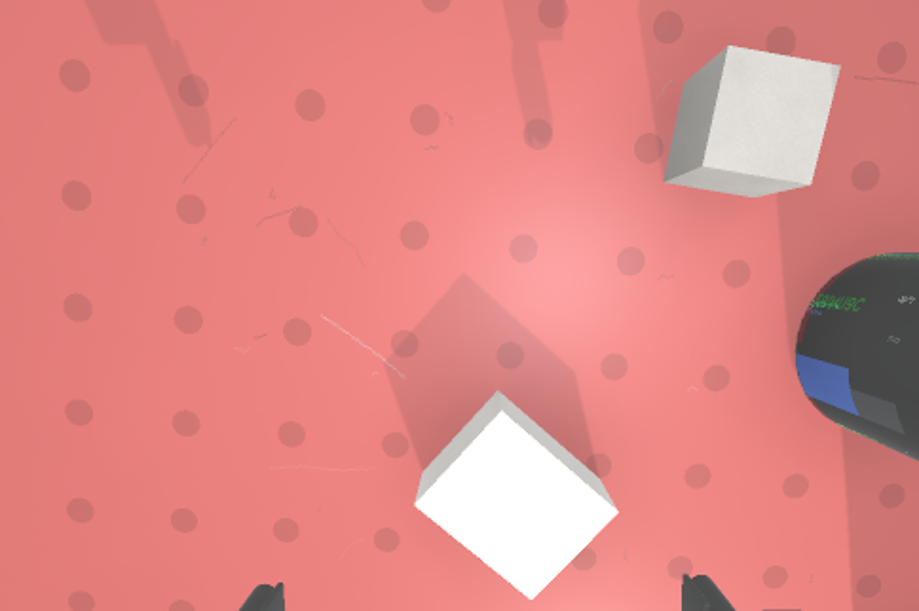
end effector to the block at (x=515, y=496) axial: 5.3 centimetres.
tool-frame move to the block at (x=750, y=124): 8.6 centimetres right, 13.4 centimetres up, 4.3 centimetres forward.
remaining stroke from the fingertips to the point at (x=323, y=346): 8.3 centimetres.
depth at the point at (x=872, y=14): 20.1 centimetres.
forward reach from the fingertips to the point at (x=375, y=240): 8.1 centimetres.
